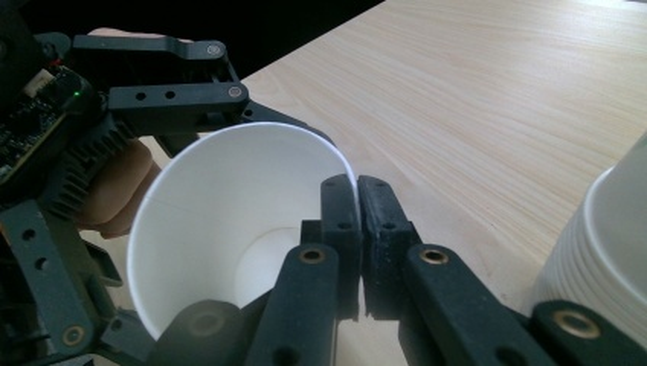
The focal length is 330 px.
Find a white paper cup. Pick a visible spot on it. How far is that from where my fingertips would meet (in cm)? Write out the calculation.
Where the fingertips would meet: at (349, 202), depth ≈ 11.2 cm
White paper cup: at (229, 221), depth ≈ 13.2 cm
Ahead = object depth - fingertip depth = 13.2 - 11.2 = 2.0 cm
Right of the fingertips ≈ -4.6 cm
Down from the fingertips ≈ 0.9 cm
Total distance = √(ahead² + right² + down²) = √(2.0² + (-4.6)² + 0.9²) = 5.1 cm
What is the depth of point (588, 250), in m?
0.109
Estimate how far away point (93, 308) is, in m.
0.100
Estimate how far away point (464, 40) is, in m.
0.381
